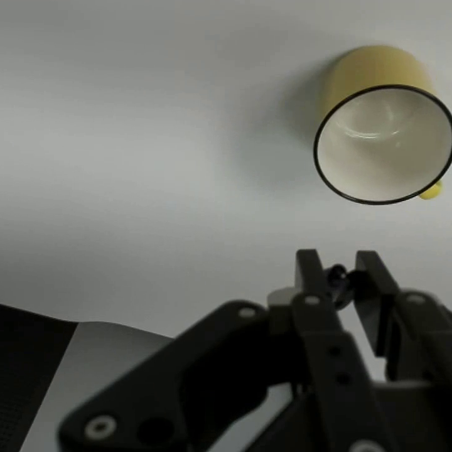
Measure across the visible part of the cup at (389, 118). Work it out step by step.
Physical size ≈ 11.6 cm
Opposite edges: (376, 204), (400, 49)
Size in pixels = √((400 − 376)² + (204 − 49)²) = 157 px
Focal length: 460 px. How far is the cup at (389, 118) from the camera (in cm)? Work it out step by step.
Depth = focal length × physical size ÷ size in pixels = 460 × 11.6 ÷ 157 = 34.0 cm
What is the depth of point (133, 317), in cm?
63.4
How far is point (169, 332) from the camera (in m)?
0.654
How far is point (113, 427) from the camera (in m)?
0.083
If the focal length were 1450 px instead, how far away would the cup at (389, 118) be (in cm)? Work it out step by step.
Depth = focal length × physical size ÷ size in pixels = 1450 × 11.6 ÷ 157 = 107.1 cm
